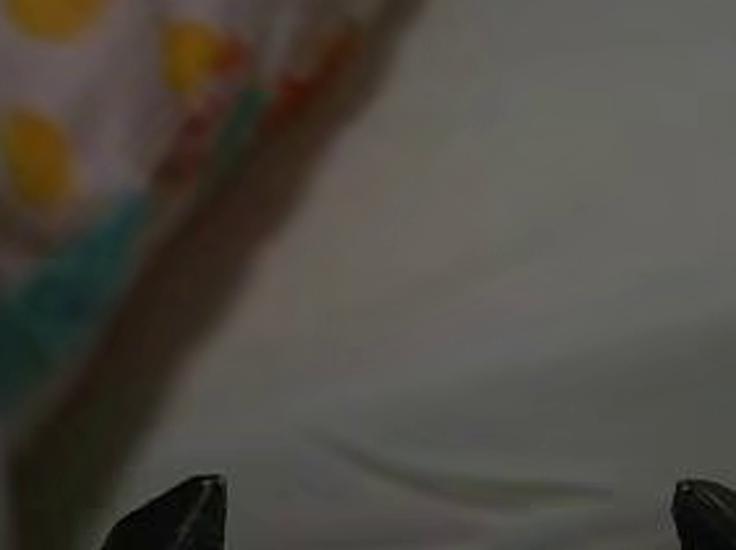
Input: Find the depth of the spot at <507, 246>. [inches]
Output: 9.1 inches
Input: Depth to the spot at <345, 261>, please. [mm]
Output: 223 millimeters
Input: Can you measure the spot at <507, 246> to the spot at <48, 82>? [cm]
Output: 11.8 centimeters
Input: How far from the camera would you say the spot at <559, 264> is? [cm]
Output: 22.7 centimeters
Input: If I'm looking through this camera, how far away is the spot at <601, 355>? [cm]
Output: 21.0 centimeters
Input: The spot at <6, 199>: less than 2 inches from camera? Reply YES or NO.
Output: NO
